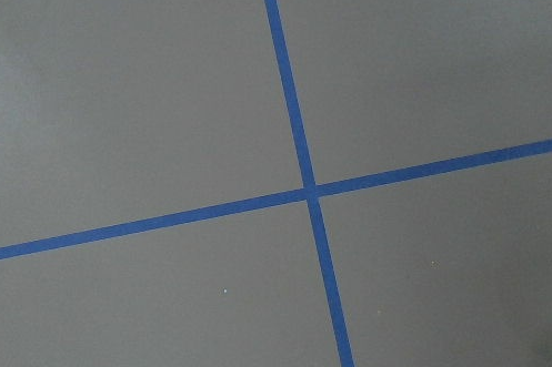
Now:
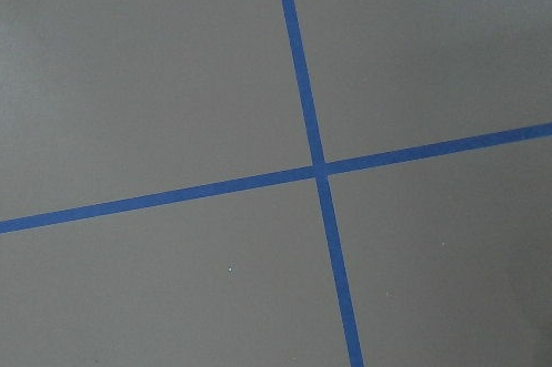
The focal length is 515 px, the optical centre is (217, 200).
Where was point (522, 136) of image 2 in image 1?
[506, 156]
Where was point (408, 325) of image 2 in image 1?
[400, 342]
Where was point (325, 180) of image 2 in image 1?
[316, 201]
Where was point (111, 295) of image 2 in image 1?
[110, 318]
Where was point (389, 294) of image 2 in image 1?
[380, 312]
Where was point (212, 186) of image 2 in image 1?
[207, 210]
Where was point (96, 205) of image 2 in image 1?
[94, 230]
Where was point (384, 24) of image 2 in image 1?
[370, 50]
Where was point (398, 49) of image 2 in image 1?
[383, 74]
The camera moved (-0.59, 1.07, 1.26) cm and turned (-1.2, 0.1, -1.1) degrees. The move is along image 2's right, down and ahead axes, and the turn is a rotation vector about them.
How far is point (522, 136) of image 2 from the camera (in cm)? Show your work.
Same point in image 1: (506, 156)
Lens distortion: small
With the camera's turn undone = (506, 156) rotated by (1.2, -0.1, 1.1) degrees = (506, 151)
Parallax in x = 506 - 522 = -16 px
Pixels from centre = 506 - 217 = 289 px
Depth = (focal length · move right - pixels from centre · move ahead) / parallax = (515 · (-0.59) - 289 · 1.26) / (-16) = (-303.85 - 364.14) / (-16) = -667.99 / (-16) = 41.7 cm
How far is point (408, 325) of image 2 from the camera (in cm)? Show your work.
Same point in image 1: (400, 342)
Lens distortion: small
With the camera's turn undone = (400, 342) rotated by (1.2, -0.1, 1.1) degrees = (395, 334)
Parallax in x = 395 - 408 = -13 px
Pixels from centre = 395 - 217 = 178 px
Depth = (focal length · move right - pixels from centre · move ahead) / parallax = (515 · (-0.59) - 178 · 1.26) / (-13) = (-303.85 - 224.28) / (-13) = -528.13 / (-13) = 40.6 cm
